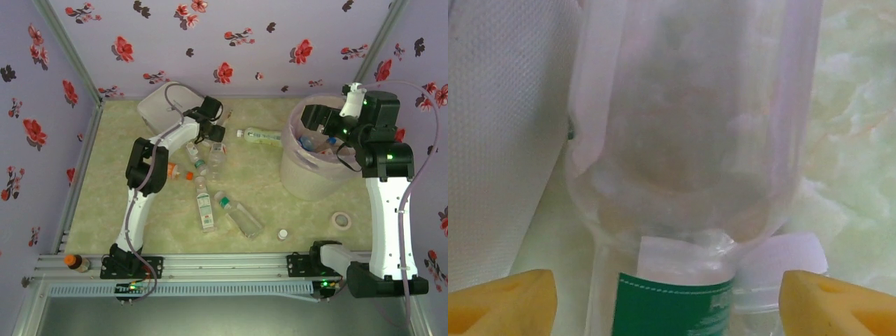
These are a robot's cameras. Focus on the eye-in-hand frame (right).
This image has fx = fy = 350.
For the point at (815, 334) and the point at (679, 49), which is farther from the camera?
It's the point at (679, 49).

Compute the depth of the green label located at (672, 334) in camera coordinates.
Approximately 86 mm.

Please give distance of the point at (490, 185) from the point at (557, 18).
Straight line: 51 mm.

How far does the point at (490, 185) lie from the point of view of this shot?
87 mm from the camera.

Which object, the point at (788, 68) or the point at (472, 209), has more distance to the camera?
The point at (788, 68).

The point at (631, 205) vs the point at (557, 18): is the first one nearer the camera? (Y/N)
N.

